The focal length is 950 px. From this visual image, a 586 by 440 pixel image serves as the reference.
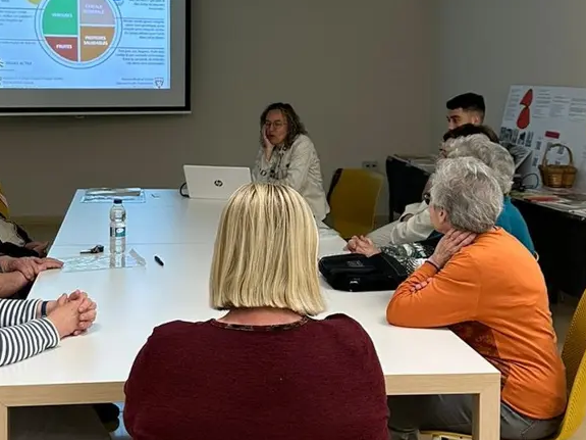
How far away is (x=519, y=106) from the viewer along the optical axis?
636 cm

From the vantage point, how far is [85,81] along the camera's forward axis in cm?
767

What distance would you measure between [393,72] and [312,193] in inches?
134

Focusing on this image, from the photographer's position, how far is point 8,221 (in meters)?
4.43

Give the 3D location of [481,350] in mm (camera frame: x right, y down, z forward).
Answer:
(500, 347, 2559)

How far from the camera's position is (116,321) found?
97.0 inches

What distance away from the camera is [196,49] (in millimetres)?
8142

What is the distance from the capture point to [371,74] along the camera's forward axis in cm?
845

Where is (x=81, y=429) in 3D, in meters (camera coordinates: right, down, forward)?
(-0.52, 0.51, 2.30)

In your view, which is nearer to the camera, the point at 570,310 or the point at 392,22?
the point at 570,310

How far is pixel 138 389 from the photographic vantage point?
169 cm

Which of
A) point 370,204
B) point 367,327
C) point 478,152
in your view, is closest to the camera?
point 367,327

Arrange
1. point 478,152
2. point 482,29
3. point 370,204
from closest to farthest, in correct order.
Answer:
point 478,152 < point 370,204 < point 482,29

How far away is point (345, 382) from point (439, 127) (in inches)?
268

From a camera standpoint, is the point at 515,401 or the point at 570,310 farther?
the point at 570,310

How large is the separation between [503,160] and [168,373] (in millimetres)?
2189

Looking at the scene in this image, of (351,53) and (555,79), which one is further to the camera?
(351,53)

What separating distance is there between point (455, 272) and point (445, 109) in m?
5.77

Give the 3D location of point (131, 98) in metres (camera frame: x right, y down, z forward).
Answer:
(-1.34, -1.01, 7.83)

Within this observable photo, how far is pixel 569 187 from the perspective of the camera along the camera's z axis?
5599 mm

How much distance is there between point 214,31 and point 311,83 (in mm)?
967

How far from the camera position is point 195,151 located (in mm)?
8304

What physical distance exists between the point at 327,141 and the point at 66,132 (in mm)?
2296
